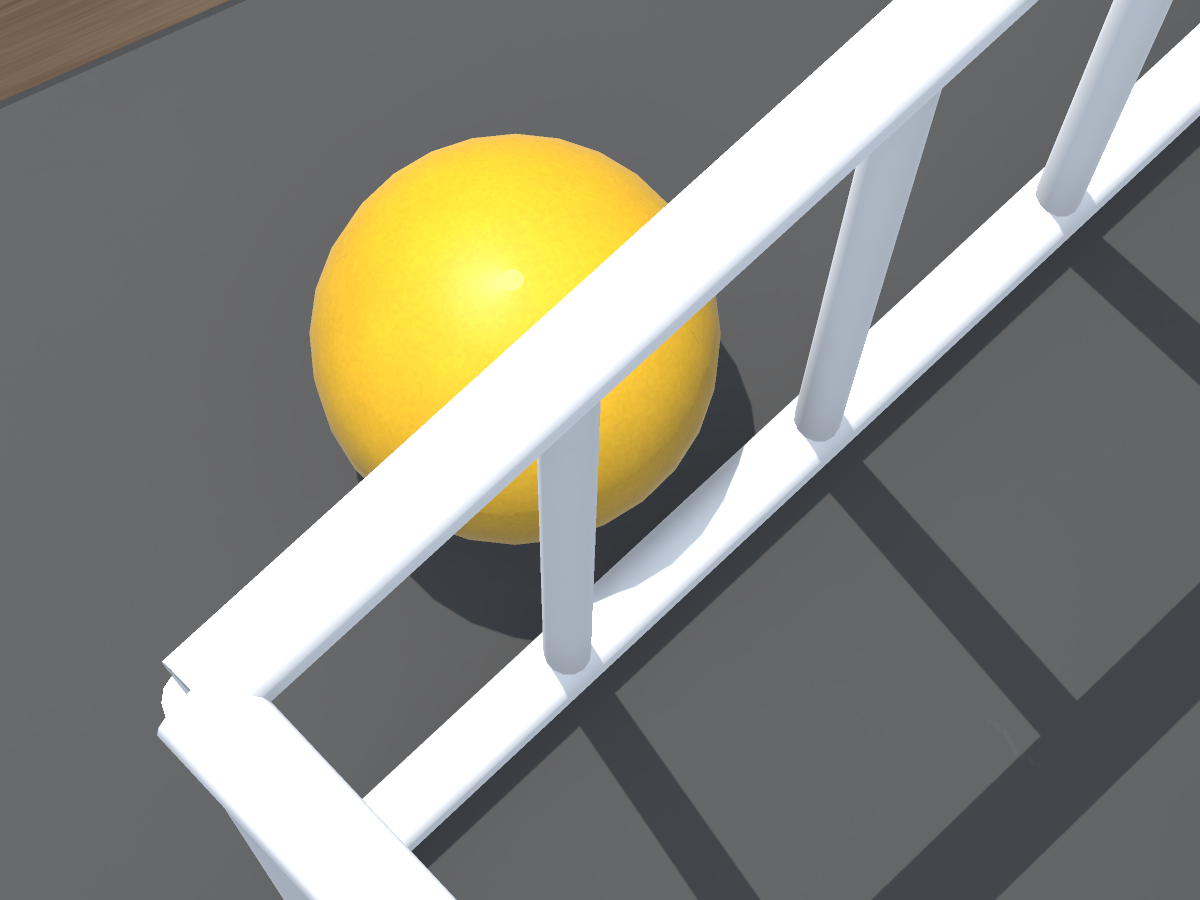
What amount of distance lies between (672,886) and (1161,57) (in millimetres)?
155

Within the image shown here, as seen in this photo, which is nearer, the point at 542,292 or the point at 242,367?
the point at 542,292

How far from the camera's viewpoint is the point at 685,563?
1.722 ft

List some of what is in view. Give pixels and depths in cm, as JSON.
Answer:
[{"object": "ball", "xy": [479, 290], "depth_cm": 48.5}]

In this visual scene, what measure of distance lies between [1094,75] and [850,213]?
7.0 cm

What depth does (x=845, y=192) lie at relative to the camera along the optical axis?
0.55m

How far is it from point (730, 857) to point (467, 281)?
0.10 metres

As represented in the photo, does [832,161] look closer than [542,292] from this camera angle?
Yes

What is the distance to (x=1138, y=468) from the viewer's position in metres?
0.54

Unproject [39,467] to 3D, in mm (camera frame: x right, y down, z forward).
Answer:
(-87, 3, 540)

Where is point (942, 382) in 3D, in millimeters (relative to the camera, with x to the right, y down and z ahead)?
(54, -11, 545)

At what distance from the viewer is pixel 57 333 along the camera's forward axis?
54.5 centimetres

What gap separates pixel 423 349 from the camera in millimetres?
486

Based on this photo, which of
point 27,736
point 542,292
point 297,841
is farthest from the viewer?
point 27,736

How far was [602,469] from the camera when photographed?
1.623 feet

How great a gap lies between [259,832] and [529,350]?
5.7 centimetres

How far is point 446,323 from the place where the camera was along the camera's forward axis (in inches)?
19.11

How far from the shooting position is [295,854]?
349 millimetres
